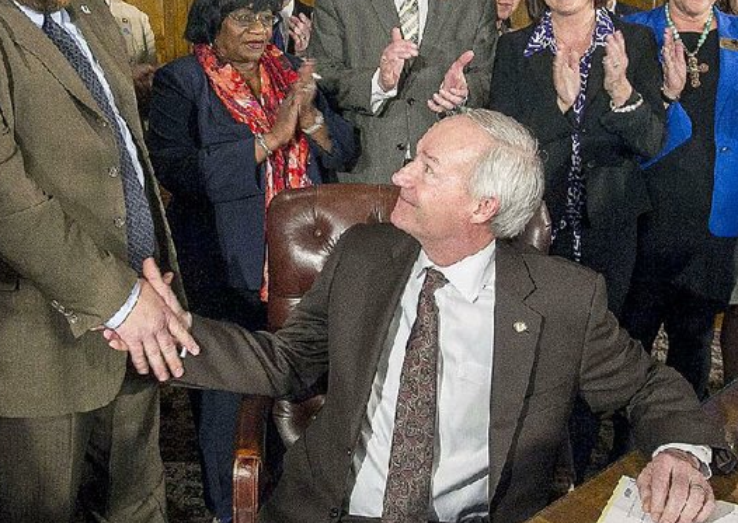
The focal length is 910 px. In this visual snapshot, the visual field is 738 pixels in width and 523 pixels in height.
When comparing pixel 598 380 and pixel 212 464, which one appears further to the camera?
pixel 212 464

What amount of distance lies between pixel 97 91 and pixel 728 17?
6.33ft

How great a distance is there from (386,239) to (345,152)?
1.02m

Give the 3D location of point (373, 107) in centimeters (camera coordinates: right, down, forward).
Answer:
(1, -47, 276)

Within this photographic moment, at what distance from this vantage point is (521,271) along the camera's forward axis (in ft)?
5.41

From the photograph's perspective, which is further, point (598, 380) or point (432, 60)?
point (432, 60)

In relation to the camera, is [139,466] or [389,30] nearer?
[139,466]

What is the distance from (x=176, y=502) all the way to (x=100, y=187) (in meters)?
1.44

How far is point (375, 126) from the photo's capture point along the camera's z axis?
2815 millimetres

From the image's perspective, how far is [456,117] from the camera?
167cm

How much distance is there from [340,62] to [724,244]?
4.30ft

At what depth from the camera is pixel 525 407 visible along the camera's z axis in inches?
62.7

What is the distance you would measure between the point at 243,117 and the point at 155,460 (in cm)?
94

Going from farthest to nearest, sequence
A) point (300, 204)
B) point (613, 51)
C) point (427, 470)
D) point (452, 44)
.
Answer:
point (452, 44) > point (613, 51) > point (300, 204) > point (427, 470)

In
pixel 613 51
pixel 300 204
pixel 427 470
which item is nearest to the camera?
pixel 427 470

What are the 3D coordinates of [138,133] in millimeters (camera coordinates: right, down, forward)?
(-485, -268, 1898)

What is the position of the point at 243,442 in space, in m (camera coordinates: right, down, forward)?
(-0.23, 0.33, 1.65)

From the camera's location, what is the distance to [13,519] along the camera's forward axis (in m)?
1.85

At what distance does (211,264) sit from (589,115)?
1128mm

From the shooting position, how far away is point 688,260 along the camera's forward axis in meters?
2.75

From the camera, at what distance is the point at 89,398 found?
1813 mm

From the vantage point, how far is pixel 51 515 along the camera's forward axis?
1862mm

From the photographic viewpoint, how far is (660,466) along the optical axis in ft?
4.58
